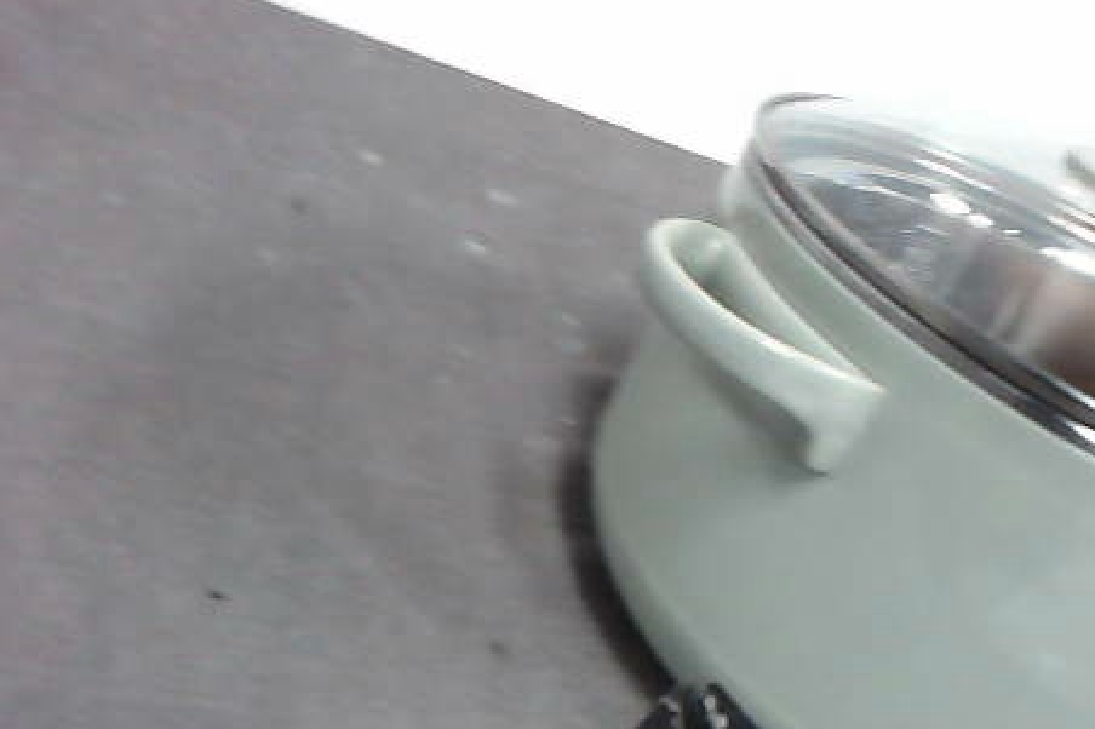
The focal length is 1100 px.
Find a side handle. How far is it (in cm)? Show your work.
Position in the image: (713, 328)
Opposite edges: (649, 233), (857, 440)
Size in pixels = √((857 - 649)² + (440 - 233)²) = 293 px
Real size ≈ 6.7 cm
Distance = focal length × real size / size in pixels = 1100 × 6.7 / 293 = 25.2 cm
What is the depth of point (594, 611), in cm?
33.6
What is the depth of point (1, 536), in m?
0.27
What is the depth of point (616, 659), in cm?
32.3
